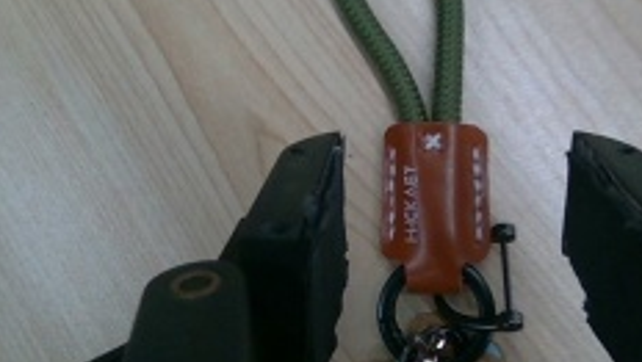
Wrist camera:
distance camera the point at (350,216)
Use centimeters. The camera is 15.3 cm from the point at (350,216).
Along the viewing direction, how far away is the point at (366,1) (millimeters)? Around 156 mm.
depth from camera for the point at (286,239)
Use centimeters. It's roughly 7.5 cm from the lens.
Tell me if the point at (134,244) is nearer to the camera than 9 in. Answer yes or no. yes
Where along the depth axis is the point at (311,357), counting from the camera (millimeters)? I'd estimate 79 mm.
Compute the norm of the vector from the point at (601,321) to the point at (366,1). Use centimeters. Straight line: 10.3 cm.
